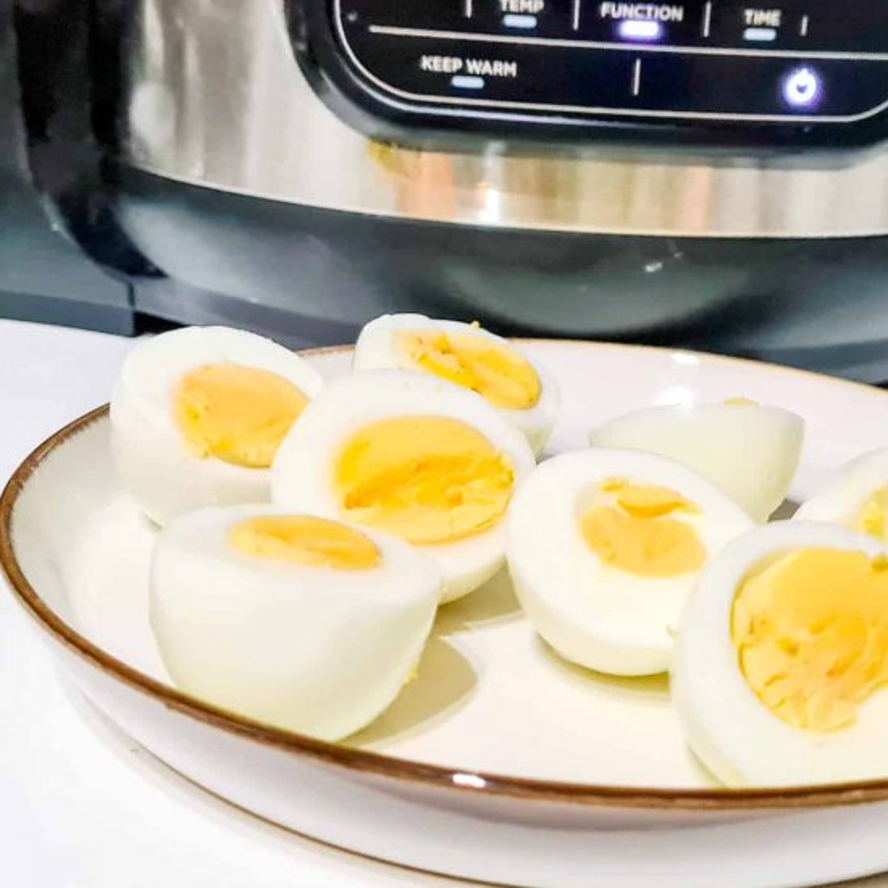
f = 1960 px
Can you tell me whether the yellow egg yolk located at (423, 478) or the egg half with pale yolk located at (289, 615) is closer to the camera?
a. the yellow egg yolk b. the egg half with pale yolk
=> b
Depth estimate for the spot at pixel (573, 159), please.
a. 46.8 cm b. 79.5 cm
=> a
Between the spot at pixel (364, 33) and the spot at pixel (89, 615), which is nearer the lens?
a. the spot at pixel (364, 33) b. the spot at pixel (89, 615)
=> b
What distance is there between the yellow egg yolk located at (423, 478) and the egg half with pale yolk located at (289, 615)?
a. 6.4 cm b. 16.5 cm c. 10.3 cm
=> a
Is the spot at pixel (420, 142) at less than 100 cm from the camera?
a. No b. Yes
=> b
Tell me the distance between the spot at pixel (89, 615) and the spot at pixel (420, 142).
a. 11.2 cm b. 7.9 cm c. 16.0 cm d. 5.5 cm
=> c
